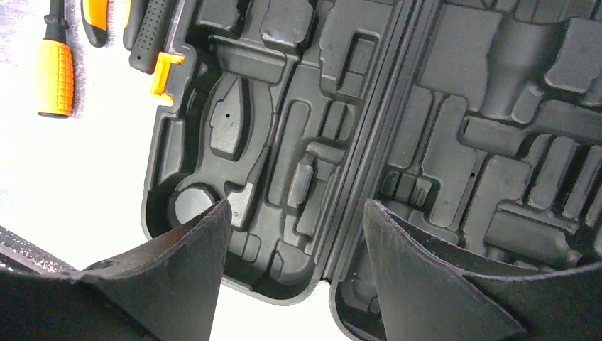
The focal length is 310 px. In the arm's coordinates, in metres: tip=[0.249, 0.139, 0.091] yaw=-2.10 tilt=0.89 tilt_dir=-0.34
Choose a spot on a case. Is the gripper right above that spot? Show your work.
Case: at (417, 104)
Spot straight below the gripper: (318, 195)
Error right in the picture ≈ 0.062 m
Error up in the picture ≈ 0.057 m
Picture right, in the arm's axes = (cos(yaw), sin(yaw)) = (cos(-2.10), sin(-2.10)) = (-0.505, -0.863)
Picture up, in the arm's axes = (-sin(yaw), cos(yaw)) = (0.863, -0.505)
Move = error right × picture right + error up × picture up = 0.062 × (-0.505, -0.863) + 0.057 × (0.863, -0.505) = (0.018, -0.082) m
Target = tip + move = (0.249, 0.139) + (0.018, -0.082) = (0.267, 0.057) m
Length of the move = √(0.018² + (-0.082)²) = 0.084 m
Lined up (within 0.02 m)? 0.084 ≥ 0.02, so no
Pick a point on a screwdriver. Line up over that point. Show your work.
Screwdriver: at (55, 60)
Spot straight below the gripper: (318, 195)
Error right in the picture ≈ -0.227 m
Error up in the picture ≈ 0.111 m
Picture right, in the arm's axes = (cos(yaw), sin(yaw)) = (cos(-2.10), sin(-2.10)) = (-0.505, -0.863)
Picture up, in the arm's axes = (-sin(yaw), cos(yaw)) = (0.863, -0.505)
Move = error right × picture right + error up × picture up = -0.227 × (-0.505, -0.863) + 0.111 × (0.863, -0.505) = (0.210, 0.140) m
Target = tip + move = (0.249, 0.139) + (0.210, 0.140) = (0.459, 0.279) m
Length of the move = √(0.210² + 0.140²) = 0.252 m
Lined up to begin with (within 0.02 m)? 0.252 ≥ 0.02, so no
